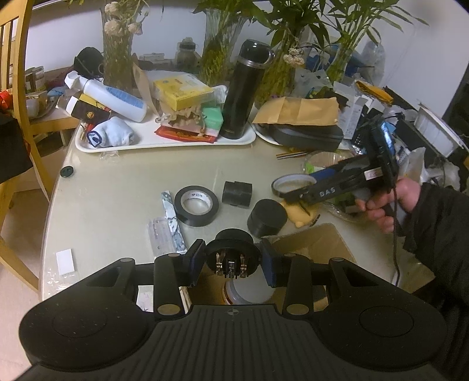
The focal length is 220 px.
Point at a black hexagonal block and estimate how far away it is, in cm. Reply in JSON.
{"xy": [237, 193], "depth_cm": 35.6}
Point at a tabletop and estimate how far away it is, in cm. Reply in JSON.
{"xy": [141, 179], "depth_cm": 36.9}
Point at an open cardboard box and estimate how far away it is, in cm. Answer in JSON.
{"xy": [317, 243], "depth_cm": 33.1}
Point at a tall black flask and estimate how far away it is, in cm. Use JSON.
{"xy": [243, 91], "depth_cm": 42.7}
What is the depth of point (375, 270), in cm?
35.7
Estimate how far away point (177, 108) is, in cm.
40.4
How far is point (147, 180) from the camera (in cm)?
37.2
